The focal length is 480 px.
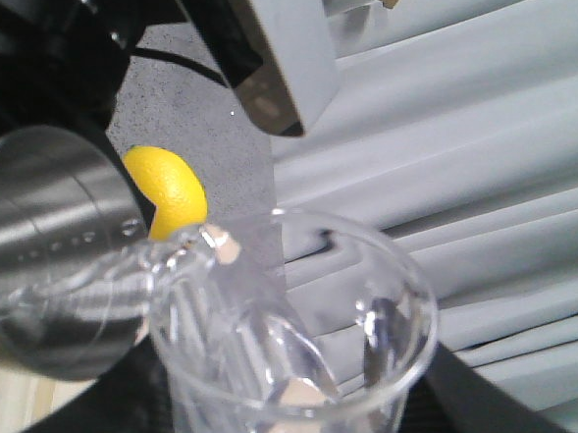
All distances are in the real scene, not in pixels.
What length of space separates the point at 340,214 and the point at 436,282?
0.177 meters

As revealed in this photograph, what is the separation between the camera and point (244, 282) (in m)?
0.088

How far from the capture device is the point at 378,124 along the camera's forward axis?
81.9cm

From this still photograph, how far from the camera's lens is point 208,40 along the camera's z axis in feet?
0.376

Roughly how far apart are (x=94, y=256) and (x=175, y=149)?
1.447ft

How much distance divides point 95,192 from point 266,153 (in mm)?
727

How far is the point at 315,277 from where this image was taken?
116mm

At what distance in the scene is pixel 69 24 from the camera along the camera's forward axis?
11.0 cm

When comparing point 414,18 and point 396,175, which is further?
point 414,18

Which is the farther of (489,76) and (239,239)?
(489,76)

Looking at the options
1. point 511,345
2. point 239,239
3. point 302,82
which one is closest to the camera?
point 239,239

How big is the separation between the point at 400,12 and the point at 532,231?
18.79 inches

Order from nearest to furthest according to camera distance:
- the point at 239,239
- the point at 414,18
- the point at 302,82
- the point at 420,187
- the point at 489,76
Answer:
1. the point at 239,239
2. the point at 302,82
3. the point at 420,187
4. the point at 489,76
5. the point at 414,18

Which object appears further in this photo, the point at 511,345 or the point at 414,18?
the point at 414,18

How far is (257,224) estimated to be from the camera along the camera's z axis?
0.361 ft

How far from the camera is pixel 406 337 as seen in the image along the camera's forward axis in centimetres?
9.6

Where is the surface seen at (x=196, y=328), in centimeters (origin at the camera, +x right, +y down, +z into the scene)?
(-1.5, 1.8, 8.0)

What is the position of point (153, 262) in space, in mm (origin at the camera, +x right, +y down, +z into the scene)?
(-28, 9, 99)

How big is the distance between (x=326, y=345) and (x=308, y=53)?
0.067 m

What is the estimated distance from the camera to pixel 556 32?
0.724 m

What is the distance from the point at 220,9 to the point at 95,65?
38 mm

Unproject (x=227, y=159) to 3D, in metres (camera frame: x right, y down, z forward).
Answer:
(-0.085, -0.079, 0.661)

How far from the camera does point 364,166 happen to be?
2.608 ft
